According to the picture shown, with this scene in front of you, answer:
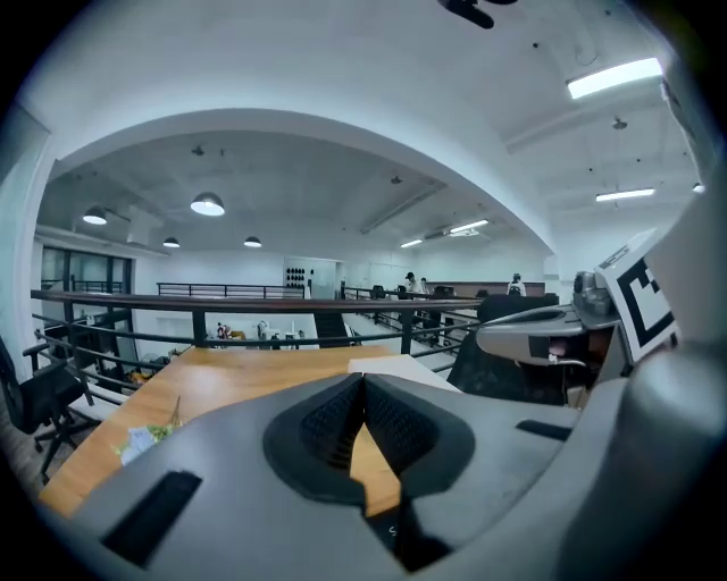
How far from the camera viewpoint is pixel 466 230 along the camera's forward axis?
4056 millimetres

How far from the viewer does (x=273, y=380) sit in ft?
1.59

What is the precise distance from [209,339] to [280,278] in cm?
473.6

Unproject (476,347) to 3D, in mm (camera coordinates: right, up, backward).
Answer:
(512, -259, -662)

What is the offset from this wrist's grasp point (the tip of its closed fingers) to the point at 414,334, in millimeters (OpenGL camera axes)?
(366, -264, -1067)

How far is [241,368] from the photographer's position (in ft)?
1.71

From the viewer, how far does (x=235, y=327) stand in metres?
4.41

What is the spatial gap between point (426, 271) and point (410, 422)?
228.22 inches

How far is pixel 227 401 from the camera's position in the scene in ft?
1.12

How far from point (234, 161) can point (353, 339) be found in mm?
3490

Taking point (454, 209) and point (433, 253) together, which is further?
point (433, 253)

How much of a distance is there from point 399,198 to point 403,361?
394.8 cm

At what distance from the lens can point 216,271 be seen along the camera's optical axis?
4.31 meters

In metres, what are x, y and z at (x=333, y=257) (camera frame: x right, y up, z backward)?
(-0.874, 1.022, -5.226)

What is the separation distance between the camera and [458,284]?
182.58 inches

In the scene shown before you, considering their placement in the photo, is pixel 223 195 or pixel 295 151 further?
pixel 223 195

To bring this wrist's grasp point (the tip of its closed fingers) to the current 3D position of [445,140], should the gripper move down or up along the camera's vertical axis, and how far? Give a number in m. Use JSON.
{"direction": "up", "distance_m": 1.431}

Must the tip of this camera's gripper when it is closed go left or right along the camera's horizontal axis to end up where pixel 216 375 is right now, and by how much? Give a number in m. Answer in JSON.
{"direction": "left", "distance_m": 0.495}

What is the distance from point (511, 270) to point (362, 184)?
13.423ft

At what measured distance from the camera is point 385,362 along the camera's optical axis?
0.57 m

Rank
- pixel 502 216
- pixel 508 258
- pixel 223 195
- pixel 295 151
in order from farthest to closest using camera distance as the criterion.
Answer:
pixel 508 258 → pixel 223 195 → pixel 295 151 → pixel 502 216

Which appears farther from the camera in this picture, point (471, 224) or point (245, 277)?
point (245, 277)

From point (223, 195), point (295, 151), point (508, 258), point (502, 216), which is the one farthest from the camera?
point (508, 258)

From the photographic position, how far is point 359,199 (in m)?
3.78

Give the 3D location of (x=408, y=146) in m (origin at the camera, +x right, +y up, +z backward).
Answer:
(0.342, 1.051, -1.023)

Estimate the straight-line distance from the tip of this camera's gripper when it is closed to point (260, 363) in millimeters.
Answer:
657

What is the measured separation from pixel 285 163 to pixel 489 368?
3666 mm
